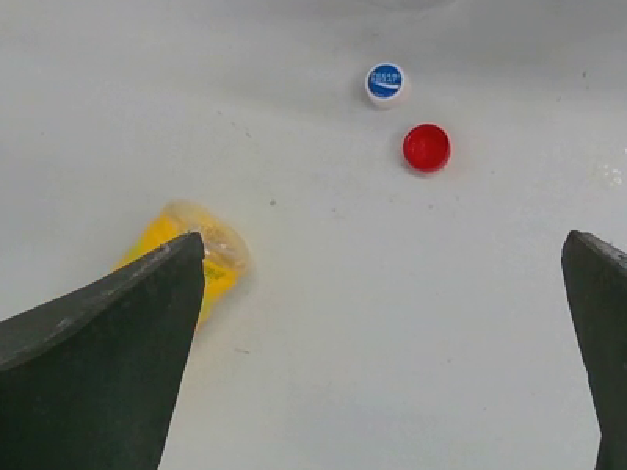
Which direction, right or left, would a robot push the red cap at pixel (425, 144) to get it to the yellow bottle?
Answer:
left
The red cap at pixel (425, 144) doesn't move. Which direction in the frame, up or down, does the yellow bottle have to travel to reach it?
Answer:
up
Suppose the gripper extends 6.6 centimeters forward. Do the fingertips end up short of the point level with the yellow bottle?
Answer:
yes
